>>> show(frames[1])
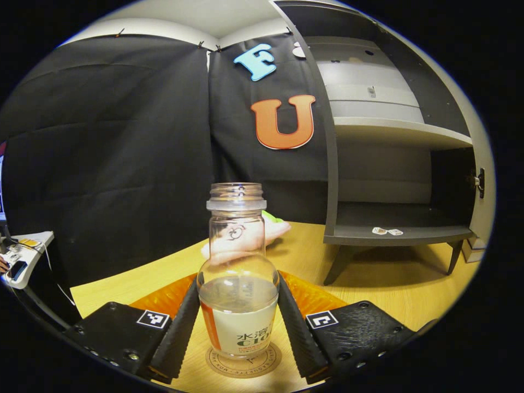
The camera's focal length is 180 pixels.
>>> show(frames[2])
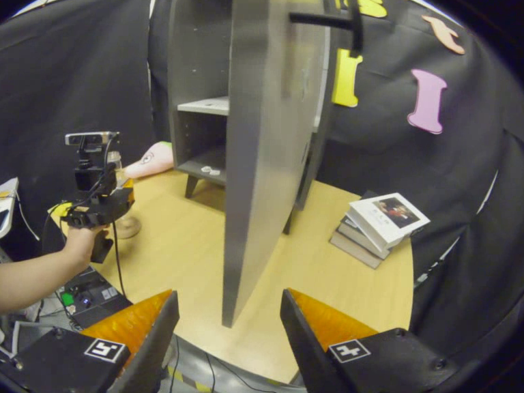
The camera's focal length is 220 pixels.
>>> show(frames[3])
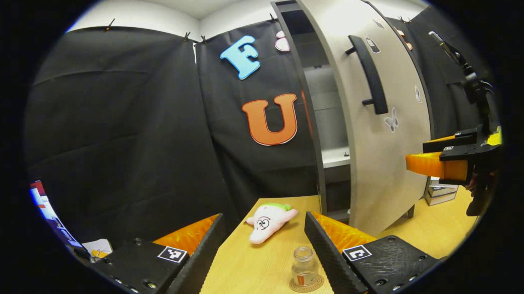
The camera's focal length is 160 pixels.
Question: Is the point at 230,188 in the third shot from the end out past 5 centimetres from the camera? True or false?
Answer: true

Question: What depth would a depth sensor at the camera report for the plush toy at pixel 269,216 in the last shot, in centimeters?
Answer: about 54 centimetres

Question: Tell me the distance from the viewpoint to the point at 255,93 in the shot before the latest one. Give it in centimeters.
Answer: about 8 centimetres

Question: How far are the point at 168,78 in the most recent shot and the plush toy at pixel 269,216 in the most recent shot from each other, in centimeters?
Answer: about 92 centimetres

